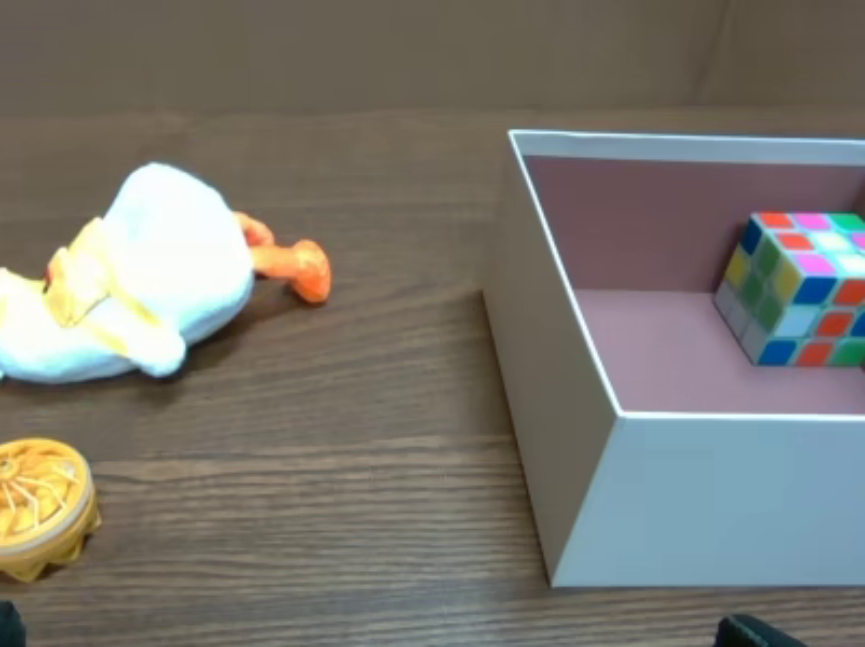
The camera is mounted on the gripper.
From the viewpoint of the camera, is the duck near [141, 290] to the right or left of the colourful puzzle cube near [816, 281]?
left
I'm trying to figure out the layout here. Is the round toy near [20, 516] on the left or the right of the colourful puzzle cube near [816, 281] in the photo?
left
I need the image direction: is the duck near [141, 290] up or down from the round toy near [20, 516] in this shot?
up
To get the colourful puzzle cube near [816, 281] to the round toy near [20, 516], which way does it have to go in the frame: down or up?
down
